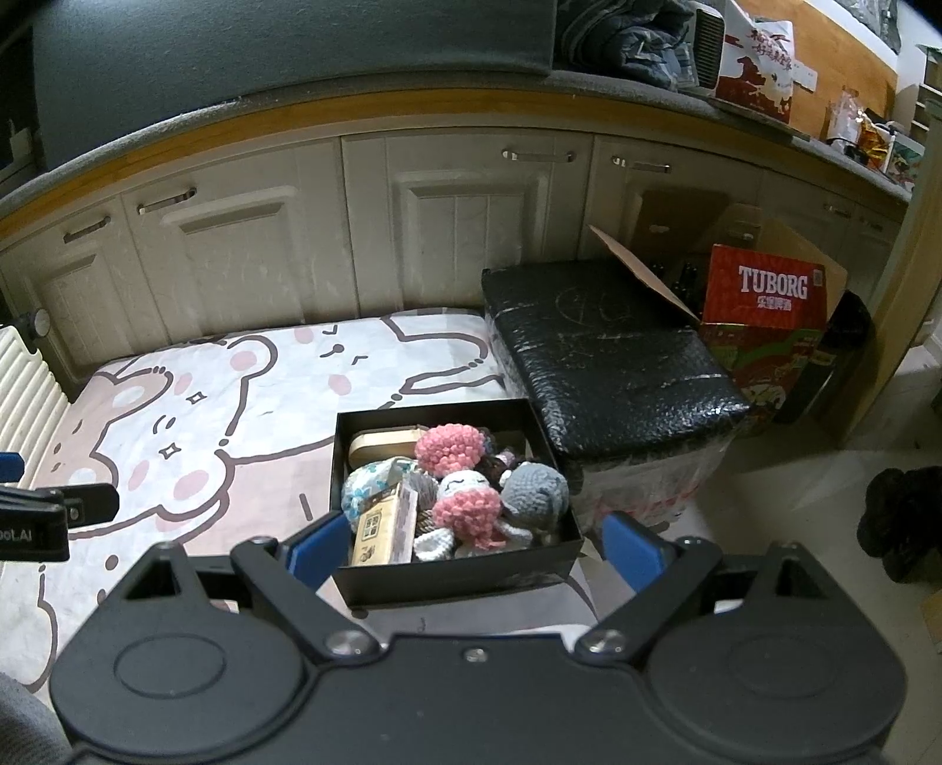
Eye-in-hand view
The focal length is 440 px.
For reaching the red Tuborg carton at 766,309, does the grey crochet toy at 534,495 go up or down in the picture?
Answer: up
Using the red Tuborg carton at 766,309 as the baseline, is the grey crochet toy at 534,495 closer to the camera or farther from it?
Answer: closer
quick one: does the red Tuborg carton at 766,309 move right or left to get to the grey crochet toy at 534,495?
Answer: left
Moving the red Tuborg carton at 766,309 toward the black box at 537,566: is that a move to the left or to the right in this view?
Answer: left
